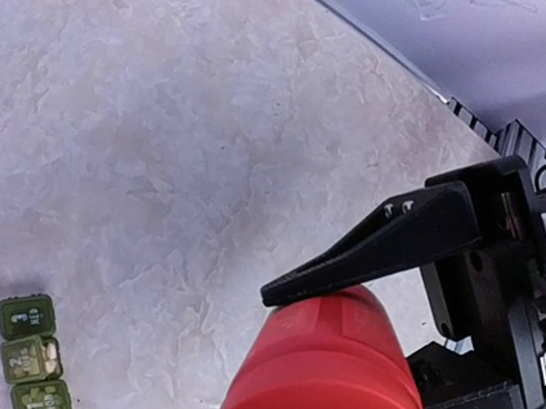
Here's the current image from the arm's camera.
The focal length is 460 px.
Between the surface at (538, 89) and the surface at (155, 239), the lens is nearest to the surface at (155, 239).
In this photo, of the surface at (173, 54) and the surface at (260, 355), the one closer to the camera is the surface at (260, 355).
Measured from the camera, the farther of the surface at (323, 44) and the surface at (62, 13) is the surface at (323, 44).
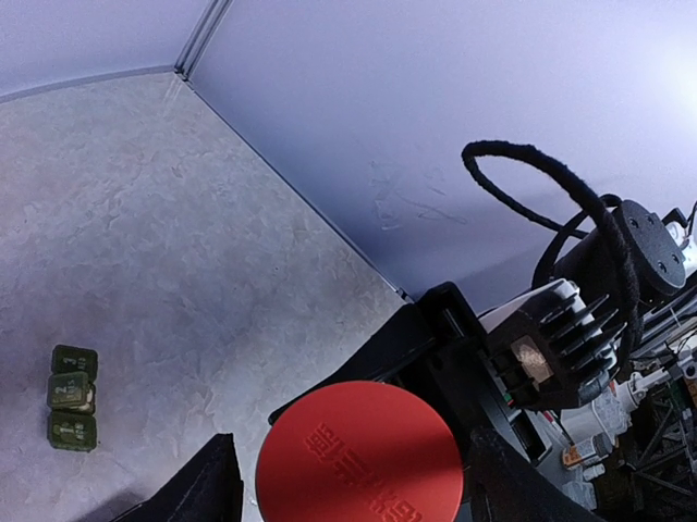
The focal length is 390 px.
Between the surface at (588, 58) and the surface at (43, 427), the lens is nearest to the surface at (43, 427).
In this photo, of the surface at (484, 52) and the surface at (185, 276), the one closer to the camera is the surface at (185, 276).
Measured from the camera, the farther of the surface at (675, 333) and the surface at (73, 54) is the surface at (675, 333).
